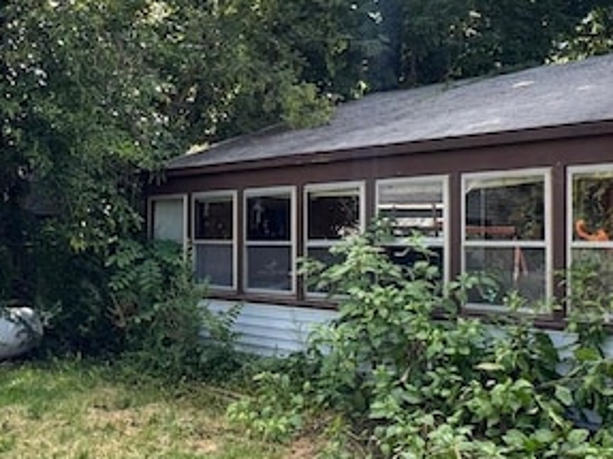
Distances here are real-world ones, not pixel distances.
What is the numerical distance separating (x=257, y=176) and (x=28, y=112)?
2.70 metres

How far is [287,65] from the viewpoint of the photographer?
39.2 feet

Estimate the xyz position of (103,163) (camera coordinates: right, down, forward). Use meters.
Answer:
(-2.41, -0.79, 9.23)

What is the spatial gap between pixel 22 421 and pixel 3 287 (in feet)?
12.2

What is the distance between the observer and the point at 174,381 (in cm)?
803

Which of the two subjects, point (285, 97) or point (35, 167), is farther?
point (285, 97)

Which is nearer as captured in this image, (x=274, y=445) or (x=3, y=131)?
(x=274, y=445)

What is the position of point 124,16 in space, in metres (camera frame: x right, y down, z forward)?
(-2.28, -2.68, 9.73)

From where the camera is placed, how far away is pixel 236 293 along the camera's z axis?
9052 mm

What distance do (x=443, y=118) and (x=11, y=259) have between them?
5696 mm

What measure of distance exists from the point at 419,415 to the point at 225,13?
25.6ft

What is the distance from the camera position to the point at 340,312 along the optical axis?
6807 millimetres

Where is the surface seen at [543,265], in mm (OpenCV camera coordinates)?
(1798, 271, 6177)

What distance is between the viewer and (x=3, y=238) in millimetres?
9853

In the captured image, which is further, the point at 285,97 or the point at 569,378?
the point at 285,97

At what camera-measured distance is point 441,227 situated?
695 cm

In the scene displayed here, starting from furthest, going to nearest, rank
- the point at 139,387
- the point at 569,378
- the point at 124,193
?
1. the point at 124,193
2. the point at 139,387
3. the point at 569,378

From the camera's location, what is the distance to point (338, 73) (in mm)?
13550

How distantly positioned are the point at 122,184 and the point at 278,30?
3.96m

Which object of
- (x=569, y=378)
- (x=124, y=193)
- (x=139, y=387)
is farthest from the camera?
(x=124, y=193)

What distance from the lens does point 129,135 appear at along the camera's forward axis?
9.24 m

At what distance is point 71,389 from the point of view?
7.65 metres

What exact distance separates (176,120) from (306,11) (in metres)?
3.13
